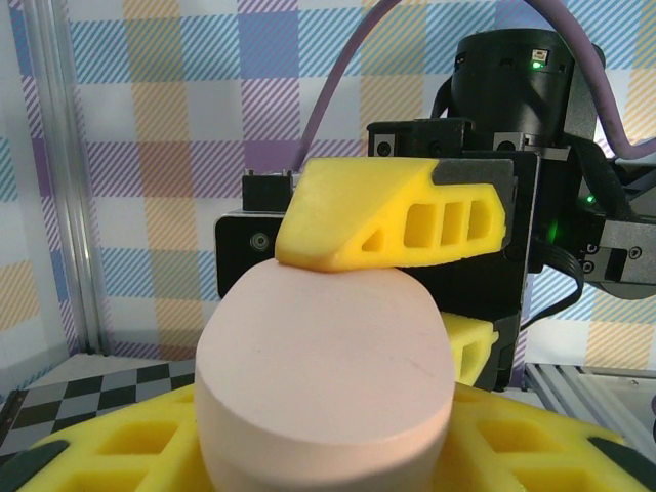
- nearest to cam (the spot at (x=632, y=210)|the spot at (x=469, y=320)): The spot at (x=469, y=320)
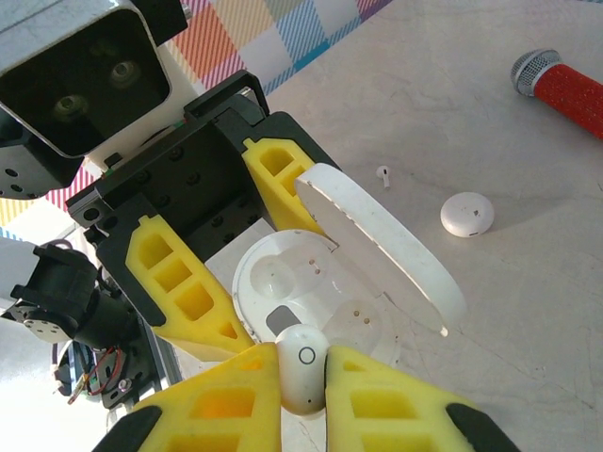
- nearest to cam (the spot at (x=42, y=139)|the spot at (x=175, y=88)): The spot at (x=42, y=139)
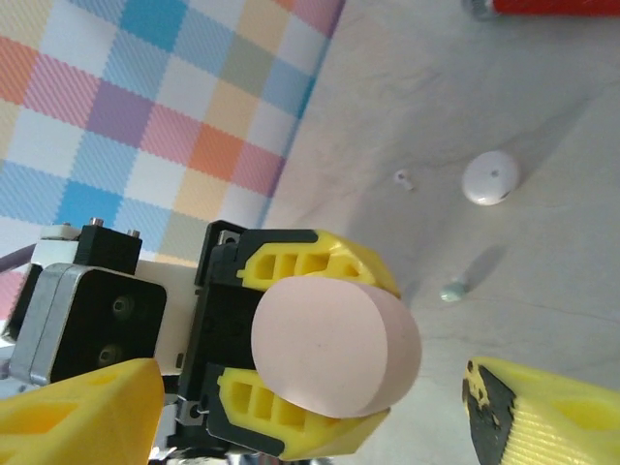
- nearest to cam (the spot at (x=73, y=28)|the spot at (x=382, y=212)): The spot at (x=382, y=212)
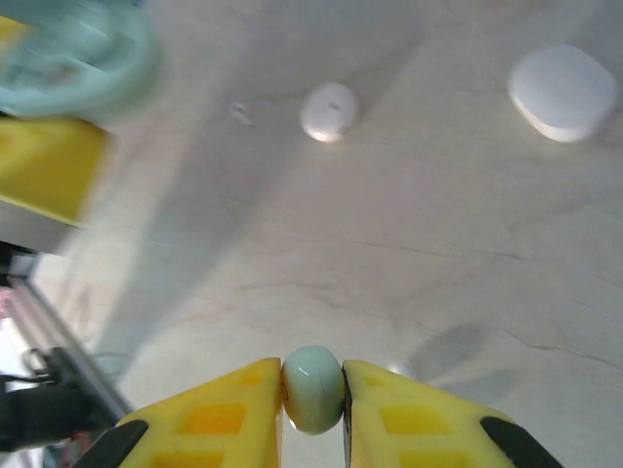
- nearest to cam (the spot at (x=339, y=32)|the spot at (x=407, y=164)): The spot at (x=407, y=164)
